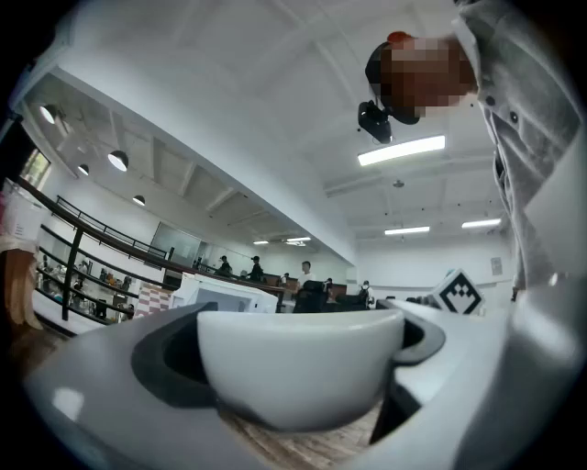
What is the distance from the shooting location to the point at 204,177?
155.92 inches

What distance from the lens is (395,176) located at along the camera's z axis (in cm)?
254.5

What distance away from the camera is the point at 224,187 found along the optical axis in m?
4.34

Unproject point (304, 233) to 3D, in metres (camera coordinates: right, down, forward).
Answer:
(0.200, -0.029, 2.869)

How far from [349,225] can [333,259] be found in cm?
170.5

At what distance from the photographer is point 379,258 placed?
187.38 inches

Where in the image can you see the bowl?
[301, 363]

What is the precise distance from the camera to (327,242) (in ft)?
11.02

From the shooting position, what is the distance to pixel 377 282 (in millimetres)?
4512

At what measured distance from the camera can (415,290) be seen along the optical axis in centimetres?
373.1

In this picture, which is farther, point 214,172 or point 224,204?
point 224,204

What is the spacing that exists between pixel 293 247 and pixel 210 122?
17.676 ft

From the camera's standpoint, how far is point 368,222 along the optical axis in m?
4.34

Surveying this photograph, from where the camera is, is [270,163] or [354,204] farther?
[354,204]

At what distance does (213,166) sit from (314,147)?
6.500 feet

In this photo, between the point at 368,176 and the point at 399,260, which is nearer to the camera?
the point at 368,176

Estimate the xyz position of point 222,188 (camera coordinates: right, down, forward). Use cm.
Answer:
(-256.3, -163.4, 441.5)

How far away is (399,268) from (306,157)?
4791 mm
